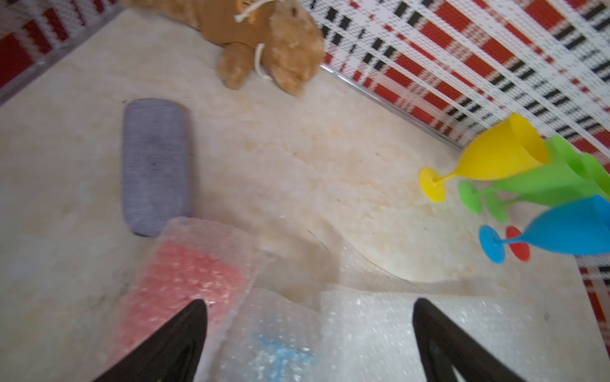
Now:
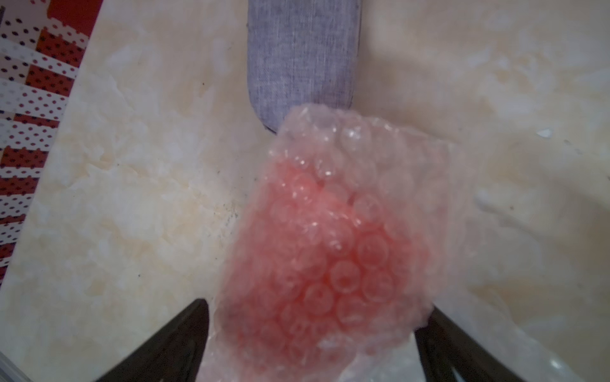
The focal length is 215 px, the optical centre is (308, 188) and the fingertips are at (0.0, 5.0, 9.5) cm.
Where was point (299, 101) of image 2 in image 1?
[161, 215]
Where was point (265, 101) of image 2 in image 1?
[137, 218]
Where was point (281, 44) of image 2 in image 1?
[147, 190]
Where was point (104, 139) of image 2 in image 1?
out of view
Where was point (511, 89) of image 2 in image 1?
[265, 200]
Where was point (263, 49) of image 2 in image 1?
[134, 193]
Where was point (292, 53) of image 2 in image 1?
[154, 193]
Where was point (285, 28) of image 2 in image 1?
[149, 183]
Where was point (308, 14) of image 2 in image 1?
[162, 176]
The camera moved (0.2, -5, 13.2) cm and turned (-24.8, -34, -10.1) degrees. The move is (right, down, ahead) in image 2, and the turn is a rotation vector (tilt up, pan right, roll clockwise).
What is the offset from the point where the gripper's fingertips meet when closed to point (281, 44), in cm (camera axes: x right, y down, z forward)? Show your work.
In image 1: (147, 190)
Lens distortion: small, but non-square pixels can throw off triangulation
Depth ≈ 11.2 cm
Right of the camera ≈ -1.4 cm
Down from the camera ≈ -7.1 cm
Offset = (right, down, depth) − fingertips = (-1.4, -7.1, 11.2) − (0.0, 5.0, 9.5) = (-1.4, -12.1, 1.7) cm
Is that point where the fingertips would close? no
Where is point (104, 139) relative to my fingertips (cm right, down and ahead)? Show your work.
In image 1: out of view, so can't triangulate
Depth ≈ 17.8 cm
Right of the camera ≈ -17.0 cm
Down from the camera ≈ -3.8 cm
Offset = (right, down, depth) − fingertips = (-17.0, -3.8, 17.8) − (0.0, 5.0, 9.5) = (-17.0, -8.8, 8.3) cm
Is that point where the fingertips would close? no
